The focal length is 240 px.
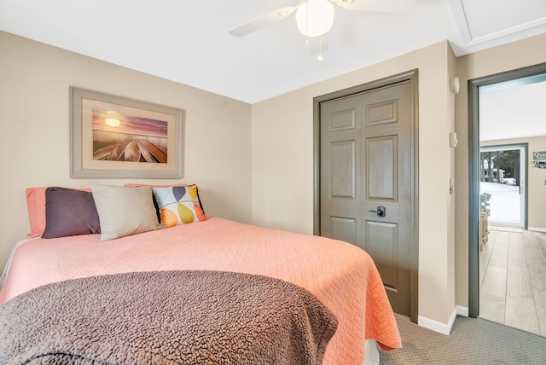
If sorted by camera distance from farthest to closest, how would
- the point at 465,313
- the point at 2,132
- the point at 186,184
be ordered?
1. the point at 186,184
2. the point at 465,313
3. the point at 2,132

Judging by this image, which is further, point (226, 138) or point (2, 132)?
point (226, 138)

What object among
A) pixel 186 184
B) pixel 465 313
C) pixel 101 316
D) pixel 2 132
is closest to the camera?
pixel 101 316

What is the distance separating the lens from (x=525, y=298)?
7.76ft

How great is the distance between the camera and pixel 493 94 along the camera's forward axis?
10.1 feet

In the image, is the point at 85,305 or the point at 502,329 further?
the point at 502,329

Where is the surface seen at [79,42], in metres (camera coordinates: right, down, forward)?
(-1.55, -1.12, 1.92)

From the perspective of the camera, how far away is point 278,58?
2.22 meters

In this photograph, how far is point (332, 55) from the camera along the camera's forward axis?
84.4 inches

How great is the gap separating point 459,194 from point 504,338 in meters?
1.12

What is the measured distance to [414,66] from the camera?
6.67 ft

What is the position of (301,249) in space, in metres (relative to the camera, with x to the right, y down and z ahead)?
(0.17, 0.39, 1.39)

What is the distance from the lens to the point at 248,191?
3.46 meters

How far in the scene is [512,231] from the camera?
5.59 metres

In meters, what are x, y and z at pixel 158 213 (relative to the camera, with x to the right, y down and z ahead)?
(-1.01, 0.27, 2.11)

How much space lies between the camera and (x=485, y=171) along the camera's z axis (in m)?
6.82

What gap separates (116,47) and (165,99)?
0.66 m

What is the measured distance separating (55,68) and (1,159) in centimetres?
82

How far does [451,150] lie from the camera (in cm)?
198

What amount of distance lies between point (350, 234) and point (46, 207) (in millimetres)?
2563

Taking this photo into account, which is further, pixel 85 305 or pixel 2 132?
pixel 2 132

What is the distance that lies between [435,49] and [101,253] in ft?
9.02

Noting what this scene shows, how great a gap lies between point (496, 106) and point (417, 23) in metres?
2.91
